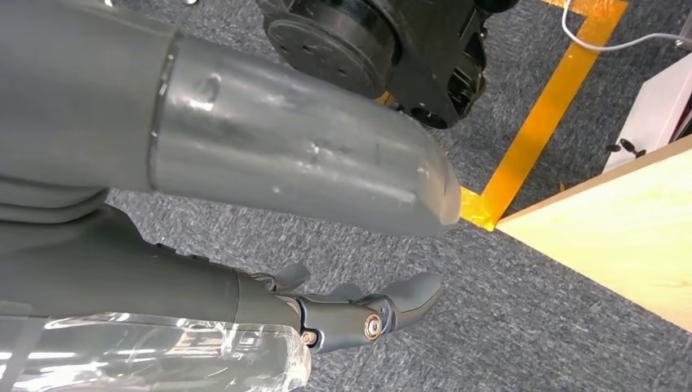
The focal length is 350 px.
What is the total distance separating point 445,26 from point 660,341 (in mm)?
775

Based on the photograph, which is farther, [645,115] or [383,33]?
[645,115]

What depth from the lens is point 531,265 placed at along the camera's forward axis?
0.740 meters

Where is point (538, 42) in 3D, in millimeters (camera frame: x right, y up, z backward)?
(457, 371, -820)

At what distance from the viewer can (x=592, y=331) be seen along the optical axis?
70.2 centimetres

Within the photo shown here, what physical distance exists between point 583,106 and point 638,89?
0.394 feet

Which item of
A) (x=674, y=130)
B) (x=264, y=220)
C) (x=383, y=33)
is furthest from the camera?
(x=264, y=220)

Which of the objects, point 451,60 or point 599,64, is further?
point 599,64

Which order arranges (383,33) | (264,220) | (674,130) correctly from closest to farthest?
1. (383,33)
2. (674,130)
3. (264,220)

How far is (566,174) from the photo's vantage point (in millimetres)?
764

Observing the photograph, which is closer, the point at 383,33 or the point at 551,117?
the point at 383,33

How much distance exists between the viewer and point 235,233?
2.903 feet

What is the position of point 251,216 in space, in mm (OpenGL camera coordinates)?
(-233, -41, -882)

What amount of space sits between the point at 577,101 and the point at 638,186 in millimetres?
602

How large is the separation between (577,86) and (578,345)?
22.06 inches

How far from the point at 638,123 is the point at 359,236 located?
61.7cm

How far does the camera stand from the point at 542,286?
2.394 feet

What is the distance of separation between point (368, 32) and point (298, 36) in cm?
5.5

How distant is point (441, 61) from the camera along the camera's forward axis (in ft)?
1.092

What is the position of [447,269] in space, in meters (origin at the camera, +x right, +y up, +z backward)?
(0.226, -0.152, -0.772)

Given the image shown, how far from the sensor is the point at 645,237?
0.379 meters

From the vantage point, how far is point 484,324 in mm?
740

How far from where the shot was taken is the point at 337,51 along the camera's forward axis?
0.268 m
